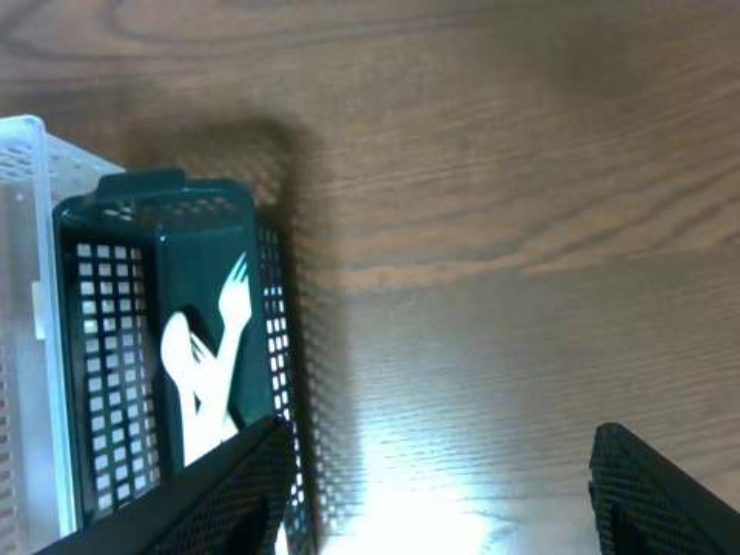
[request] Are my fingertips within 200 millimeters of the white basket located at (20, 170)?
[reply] no
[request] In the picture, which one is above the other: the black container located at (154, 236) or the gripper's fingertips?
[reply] the black container located at (154, 236)
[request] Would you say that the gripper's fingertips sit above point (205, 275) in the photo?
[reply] no
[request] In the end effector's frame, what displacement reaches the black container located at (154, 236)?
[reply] left: 215 millimeters, then down: 57 millimeters, then forward: 278 millimeters
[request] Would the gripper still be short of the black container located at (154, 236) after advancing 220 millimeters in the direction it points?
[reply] yes
